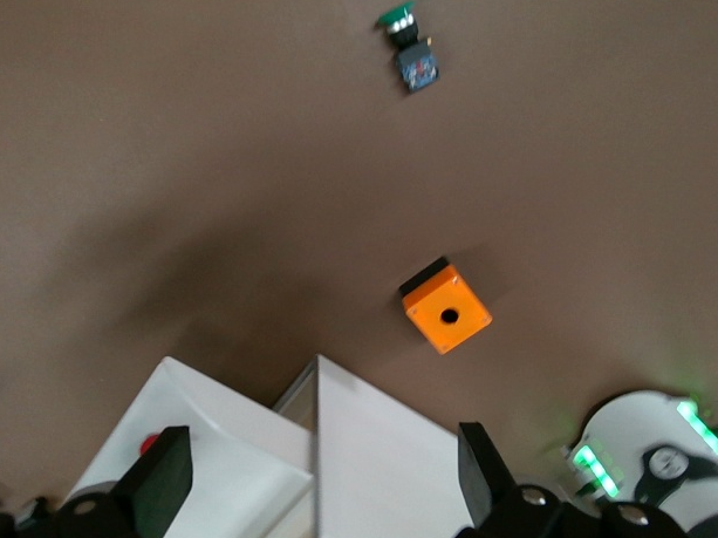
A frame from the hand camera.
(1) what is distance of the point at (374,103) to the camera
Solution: 48.8 cm.
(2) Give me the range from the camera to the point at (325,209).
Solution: 53.2 cm.
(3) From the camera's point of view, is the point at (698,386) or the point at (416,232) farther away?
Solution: The point at (698,386).
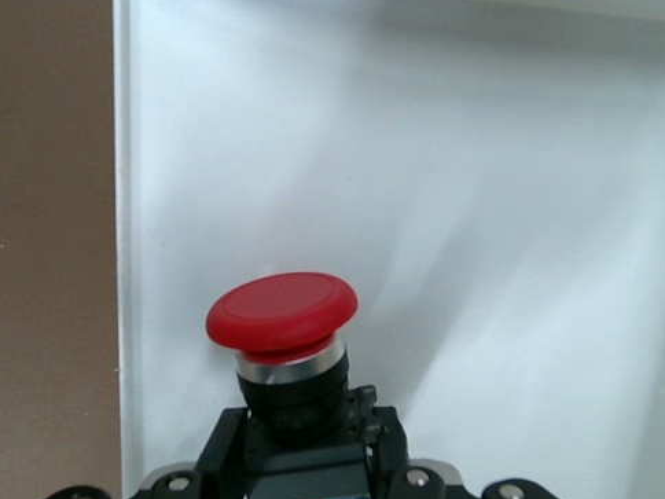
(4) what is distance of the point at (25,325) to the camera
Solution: 31.0 cm.
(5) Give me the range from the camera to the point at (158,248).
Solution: 16.2 cm.
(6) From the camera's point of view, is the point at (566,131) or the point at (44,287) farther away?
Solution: The point at (44,287).
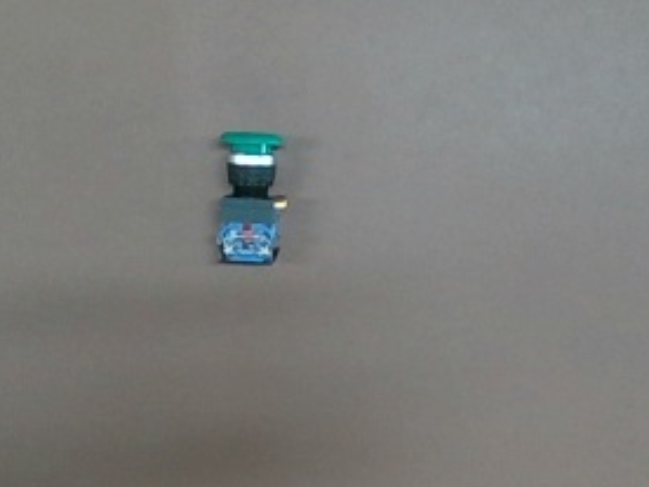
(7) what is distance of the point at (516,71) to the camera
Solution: 57.0 cm.
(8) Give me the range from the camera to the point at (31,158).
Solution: 58.8 cm.
